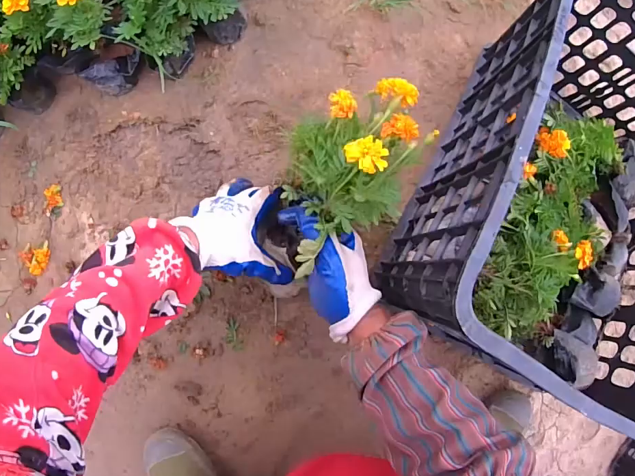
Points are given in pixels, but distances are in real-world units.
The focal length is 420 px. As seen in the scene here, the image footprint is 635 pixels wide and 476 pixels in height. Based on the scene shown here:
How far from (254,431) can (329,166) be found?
36.8 cm

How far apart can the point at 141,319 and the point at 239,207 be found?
0.149 metres

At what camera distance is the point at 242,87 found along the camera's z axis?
53.5cm

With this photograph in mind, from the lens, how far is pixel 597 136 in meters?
0.472

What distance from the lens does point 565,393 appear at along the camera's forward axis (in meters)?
0.267

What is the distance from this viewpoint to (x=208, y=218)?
0.383 meters

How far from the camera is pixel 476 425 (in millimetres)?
319

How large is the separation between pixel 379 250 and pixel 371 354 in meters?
0.193

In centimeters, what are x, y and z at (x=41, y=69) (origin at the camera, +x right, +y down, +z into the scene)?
(-37.9, -23.5, 45.6)

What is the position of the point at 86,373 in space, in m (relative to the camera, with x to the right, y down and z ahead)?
(-0.166, 0.100, 0.260)

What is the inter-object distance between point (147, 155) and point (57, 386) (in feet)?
1.225

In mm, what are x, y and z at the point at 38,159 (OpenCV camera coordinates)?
(-404, -113, 503)

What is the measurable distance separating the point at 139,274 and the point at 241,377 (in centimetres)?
25.2

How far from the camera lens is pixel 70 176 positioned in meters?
0.505

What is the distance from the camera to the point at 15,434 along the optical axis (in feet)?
0.585

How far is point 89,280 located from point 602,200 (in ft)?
2.079

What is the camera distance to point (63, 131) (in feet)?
1.663

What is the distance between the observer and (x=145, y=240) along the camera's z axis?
33.4cm
